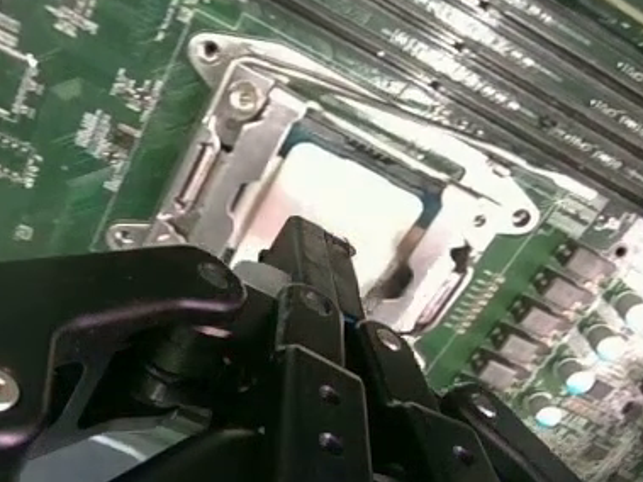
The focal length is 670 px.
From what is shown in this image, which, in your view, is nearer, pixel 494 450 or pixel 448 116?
pixel 494 450

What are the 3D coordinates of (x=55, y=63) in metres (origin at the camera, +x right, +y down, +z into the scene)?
(-0.067, -0.044, 0.166)

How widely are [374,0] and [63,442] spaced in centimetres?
12.2

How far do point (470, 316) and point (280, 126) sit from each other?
82 millimetres

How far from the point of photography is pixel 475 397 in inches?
4.78

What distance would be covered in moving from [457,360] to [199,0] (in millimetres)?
128

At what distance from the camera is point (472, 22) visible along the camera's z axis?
0.551 ft

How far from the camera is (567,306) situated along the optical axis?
0.20 metres

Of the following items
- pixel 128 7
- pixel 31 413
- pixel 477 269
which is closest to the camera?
pixel 31 413

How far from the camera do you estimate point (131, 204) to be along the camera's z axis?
182mm

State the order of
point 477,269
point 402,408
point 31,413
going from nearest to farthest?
1. point 31,413
2. point 402,408
3. point 477,269

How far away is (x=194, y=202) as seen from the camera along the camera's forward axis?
6.97 inches

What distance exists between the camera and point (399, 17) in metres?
0.17

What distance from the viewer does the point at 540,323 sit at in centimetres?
19.9

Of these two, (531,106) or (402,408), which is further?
(531,106)

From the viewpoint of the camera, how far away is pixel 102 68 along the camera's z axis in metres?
0.17

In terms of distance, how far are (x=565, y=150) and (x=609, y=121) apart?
0.041 feet

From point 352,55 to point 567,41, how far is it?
5.2 centimetres

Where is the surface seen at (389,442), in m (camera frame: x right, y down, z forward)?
(0.010, 0.031, 0.103)

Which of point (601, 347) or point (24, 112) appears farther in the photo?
point (601, 347)

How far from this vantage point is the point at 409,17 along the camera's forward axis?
0.17 m

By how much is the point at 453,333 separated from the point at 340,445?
130 millimetres

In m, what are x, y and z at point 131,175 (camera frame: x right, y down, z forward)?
(-0.051, -0.018, 0.179)
